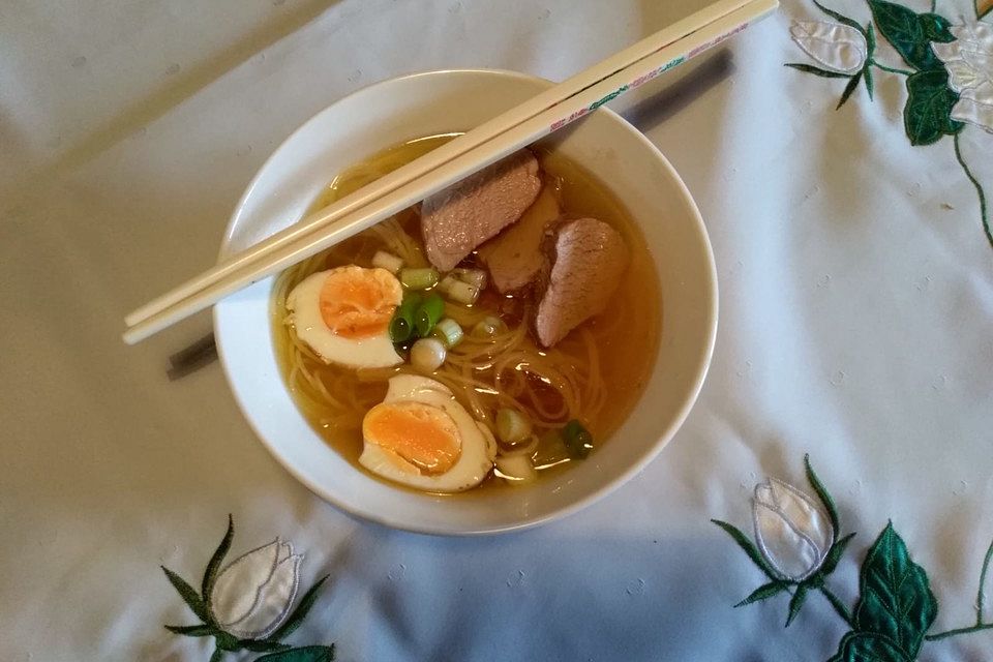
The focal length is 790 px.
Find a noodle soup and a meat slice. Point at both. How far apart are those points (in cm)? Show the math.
Noodle soup: at (486, 340), depth ≈ 34.5 cm
Meat slice: at (578, 276), depth ≈ 33.8 cm
Offset in the image plane ≈ 4.8 cm
Depth offset = 34.5 - 33.8 = 0.7 cm
Distance = sqrt(offset in the image plane^2 + depth offset^2) = sqrt(4.8^2 + 0.7^2) = 4.9 cm
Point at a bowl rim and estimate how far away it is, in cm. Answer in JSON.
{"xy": [568, 507], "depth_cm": 25.9}
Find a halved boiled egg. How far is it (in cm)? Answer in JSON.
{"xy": [425, 439], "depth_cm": 31.1}
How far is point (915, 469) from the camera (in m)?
0.304
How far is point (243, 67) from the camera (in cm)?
36.4
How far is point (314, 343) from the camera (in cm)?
33.2
